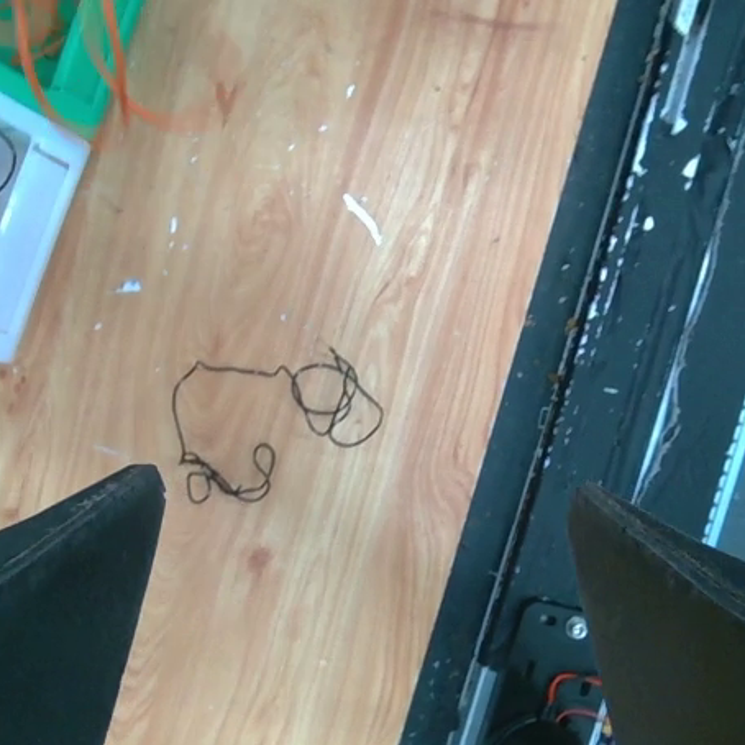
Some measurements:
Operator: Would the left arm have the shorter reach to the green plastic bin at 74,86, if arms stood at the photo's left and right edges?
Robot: Yes
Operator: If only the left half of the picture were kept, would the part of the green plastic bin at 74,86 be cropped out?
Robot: No
